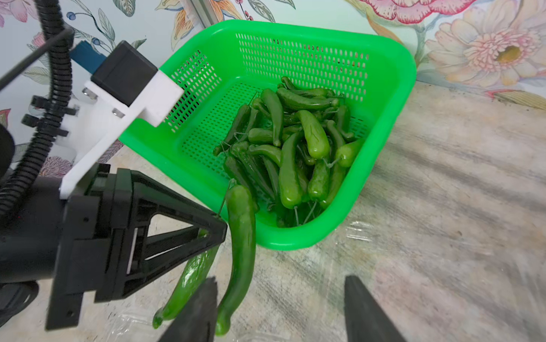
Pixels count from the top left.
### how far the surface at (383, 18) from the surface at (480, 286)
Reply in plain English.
That's roughly 305 millimeters.

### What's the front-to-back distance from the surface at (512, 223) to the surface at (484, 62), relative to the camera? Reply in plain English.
Around 40 millimeters deeper.

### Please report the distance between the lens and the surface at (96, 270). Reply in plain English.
Roughly 135 millimeters.

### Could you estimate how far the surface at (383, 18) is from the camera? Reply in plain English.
321 millimeters from the camera.

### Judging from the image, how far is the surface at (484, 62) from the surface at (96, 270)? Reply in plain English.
Straight line: 413 millimeters.

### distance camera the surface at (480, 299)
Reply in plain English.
The depth is 229 millimeters.

